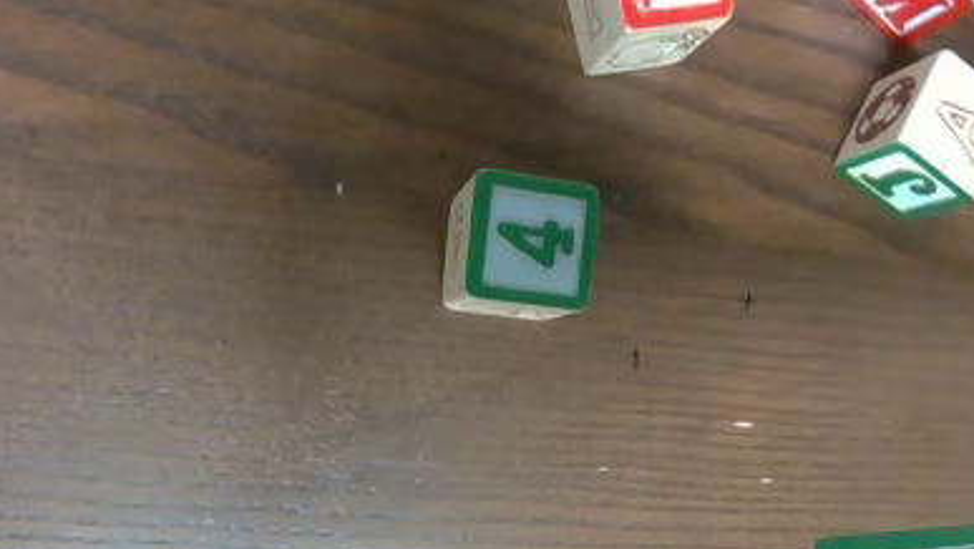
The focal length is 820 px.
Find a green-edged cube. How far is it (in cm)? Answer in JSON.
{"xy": [524, 217], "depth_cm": 18.4}
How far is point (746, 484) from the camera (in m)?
0.234
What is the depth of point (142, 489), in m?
0.192
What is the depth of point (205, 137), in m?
0.194
